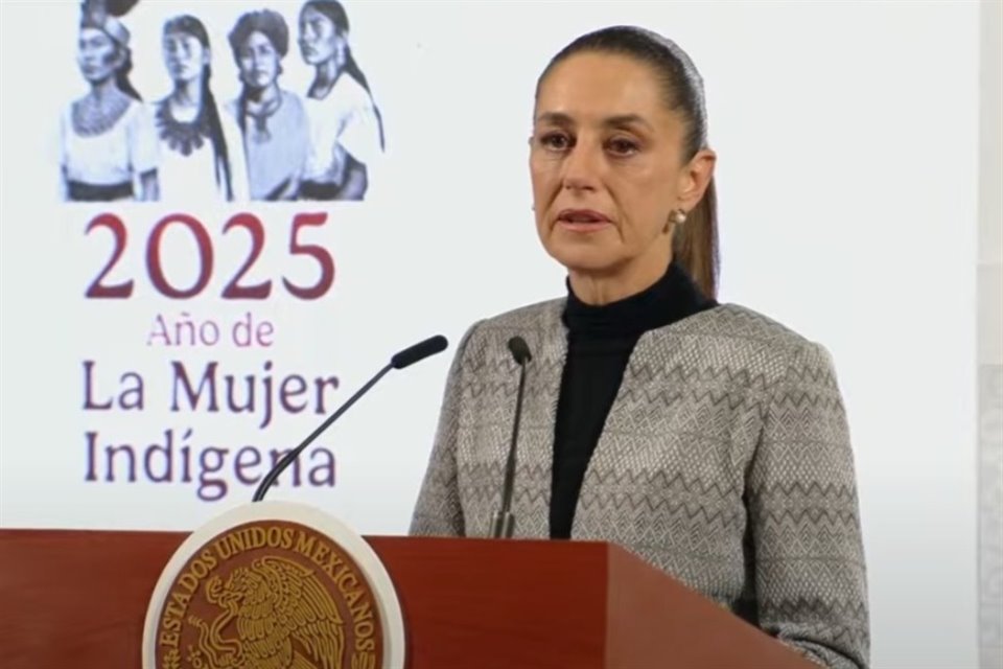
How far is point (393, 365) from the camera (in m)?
6.626
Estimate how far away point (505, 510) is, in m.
6.708
